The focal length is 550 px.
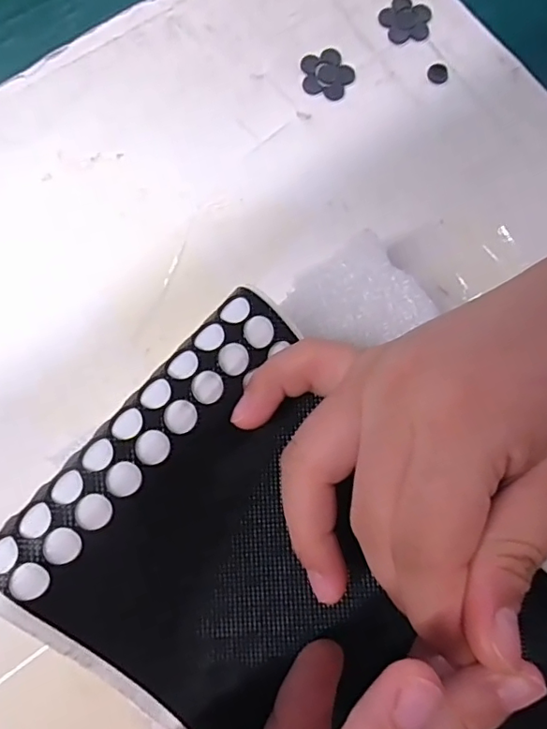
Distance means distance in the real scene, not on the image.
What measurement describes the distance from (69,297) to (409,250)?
15.4 cm

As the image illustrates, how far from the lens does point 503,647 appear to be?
12.6 centimetres

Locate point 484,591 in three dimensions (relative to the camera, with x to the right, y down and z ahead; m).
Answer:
(0.051, 0.054, 0.131)

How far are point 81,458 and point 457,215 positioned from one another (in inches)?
7.75

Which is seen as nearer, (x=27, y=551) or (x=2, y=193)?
(x=27, y=551)

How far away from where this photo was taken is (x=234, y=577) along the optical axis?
17.4 centimetres

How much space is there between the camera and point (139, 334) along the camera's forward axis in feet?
0.776

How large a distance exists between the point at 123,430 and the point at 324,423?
6.1 centimetres

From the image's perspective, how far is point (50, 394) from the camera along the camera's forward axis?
0.751 ft

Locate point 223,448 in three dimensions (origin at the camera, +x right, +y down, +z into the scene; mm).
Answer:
(-16, 27, 175)

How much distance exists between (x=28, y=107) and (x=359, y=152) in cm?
15.9

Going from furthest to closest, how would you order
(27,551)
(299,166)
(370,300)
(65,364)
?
(299,166), (65,364), (370,300), (27,551)

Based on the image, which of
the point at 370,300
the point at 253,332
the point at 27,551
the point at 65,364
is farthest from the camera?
the point at 65,364

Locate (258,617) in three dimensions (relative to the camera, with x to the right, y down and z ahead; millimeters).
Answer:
(-5, 81, 175)

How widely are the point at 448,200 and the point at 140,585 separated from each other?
0.212 meters

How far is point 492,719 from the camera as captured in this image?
0.129 metres

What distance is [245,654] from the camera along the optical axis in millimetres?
172

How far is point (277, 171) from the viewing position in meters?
0.258

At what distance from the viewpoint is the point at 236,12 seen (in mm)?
275

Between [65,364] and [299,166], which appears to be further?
[299,166]

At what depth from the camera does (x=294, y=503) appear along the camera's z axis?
6.22 inches

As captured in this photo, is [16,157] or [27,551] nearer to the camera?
[27,551]

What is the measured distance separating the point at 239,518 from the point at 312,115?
0.641 feet
